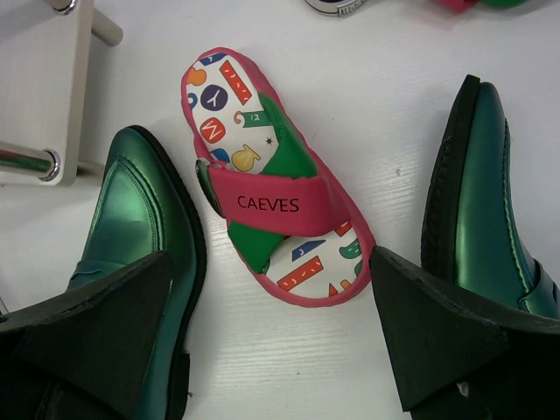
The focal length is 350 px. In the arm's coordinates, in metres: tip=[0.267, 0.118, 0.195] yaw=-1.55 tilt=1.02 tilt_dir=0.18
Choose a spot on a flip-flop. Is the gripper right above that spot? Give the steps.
Flip-flop: at (298, 231)
Going straight down, the gripper lands at: (321, 256)
Gap right in the picture ≈ -0.008 m
Gap up in the picture ≈ 0.018 m
Picture right, in the arm's axes = (cos(yaw), sin(yaw)) = (cos(-1.55), sin(-1.55)) = (0.021, -1.000)
Picture up, in the arm's axes = (-sin(yaw), cos(yaw)) = (1.000, 0.021)
Move = gap right × picture right + gap up × picture up = -0.008 × (0.021, -1.000) + 0.018 × (1.000, 0.021) = (0.018, 0.008) m
Target = tip + move = (0.267, 0.118) + (0.018, 0.008) = (0.285, 0.126) m
Length of the move = √(0.018² + 0.008²) = 0.01970 m
Lined up (within 0.02 m)? 0.01970 < 0.02, so yes
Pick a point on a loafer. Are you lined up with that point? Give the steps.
Loafer: at (146, 214)
Going straight down, the gripper lands at: (321, 256)
Gap right in the picture ≈ -0.152 m
Gap up in the picture ≈ 0.039 m
Picture right, in the arm's axes = (cos(yaw), sin(yaw)) = (cos(-1.55), sin(-1.55)) = (0.021, -1.000)
Picture up, in the arm's axes = (-sin(yaw), cos(yaw)) = (1.000, 0.021)
Move = gap right × picture right + gap up × picture up = -0.152 × (0.021, -1.000) + 0.039 × (1.000, 0.021) = (0.036, 0.153) m
Target = tip + move = (0.267, 0.118) + (0.036, 0.153) = (0.303, 0.271) m
Length of the move = √(0.036² + 0.153²) = 0.157 m
Lined up (within 0.02 m)? 0.157 ≥ 0.02, so no
